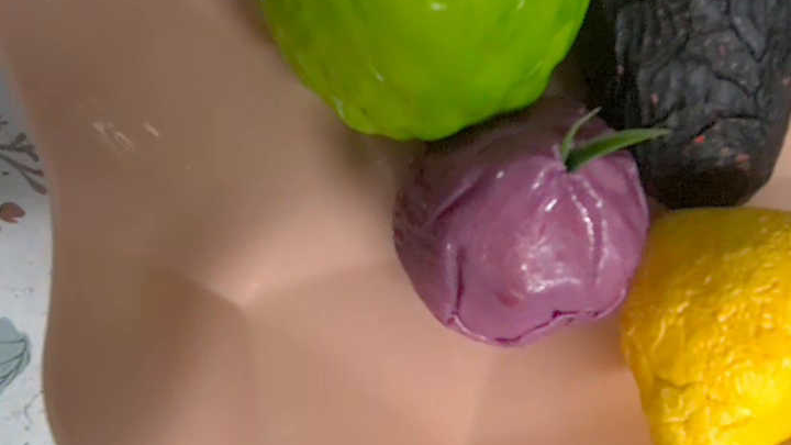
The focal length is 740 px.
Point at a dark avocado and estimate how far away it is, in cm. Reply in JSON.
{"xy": [690, 47], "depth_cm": 16.2}
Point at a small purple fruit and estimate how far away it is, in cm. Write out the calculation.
Position in the image: (522, 212)
Edge pixels: (407, 275), (640, 182)
Apparent size = sqrt((640 - 407)**2 + (275 - 182)**2) = 251 px
Physical size ~ 5.5 cm
Depth = focal length * physical size / apparent size = 740 * 5.5 / 251 = 16.2 cm
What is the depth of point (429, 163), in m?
0.170
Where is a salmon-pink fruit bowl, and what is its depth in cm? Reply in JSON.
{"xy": [266, 396], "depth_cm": 17.1}
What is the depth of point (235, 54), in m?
0.180
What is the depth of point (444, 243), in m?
0.163
